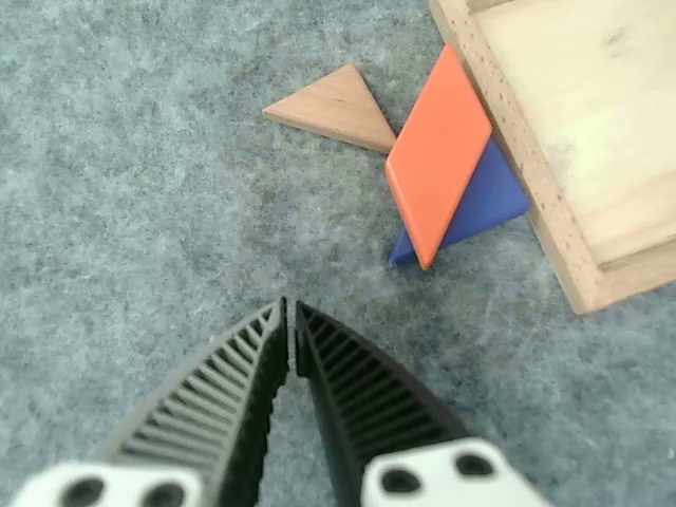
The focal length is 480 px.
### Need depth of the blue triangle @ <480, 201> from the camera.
About 13.5 cm

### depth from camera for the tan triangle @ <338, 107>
About 14.3 cm

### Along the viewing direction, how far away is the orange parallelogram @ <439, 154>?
About 12.5 cm

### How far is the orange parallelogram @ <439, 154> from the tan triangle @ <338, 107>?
About 3.6 cm

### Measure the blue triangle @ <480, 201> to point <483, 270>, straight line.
About 2.1 cm

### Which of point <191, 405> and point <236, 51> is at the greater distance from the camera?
Point <236, 51>

